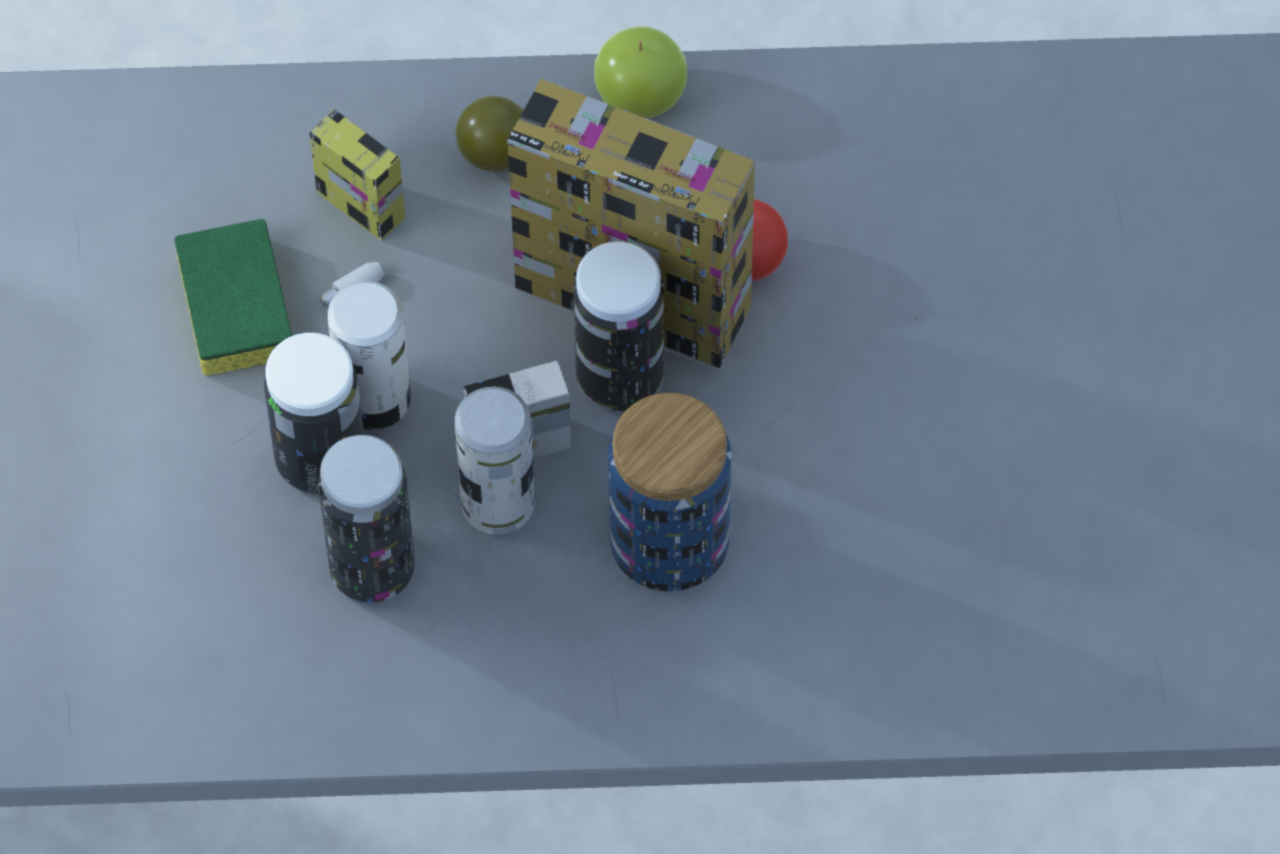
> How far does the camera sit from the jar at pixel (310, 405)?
3.56 meters.
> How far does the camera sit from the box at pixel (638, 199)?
3.56 meters.
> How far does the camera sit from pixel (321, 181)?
3.77 meters.
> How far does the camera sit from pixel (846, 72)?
3.84 meters.
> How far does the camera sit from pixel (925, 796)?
4.38 meters.
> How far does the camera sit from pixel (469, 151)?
3.77 meters.
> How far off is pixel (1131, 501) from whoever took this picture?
3.67 meters.
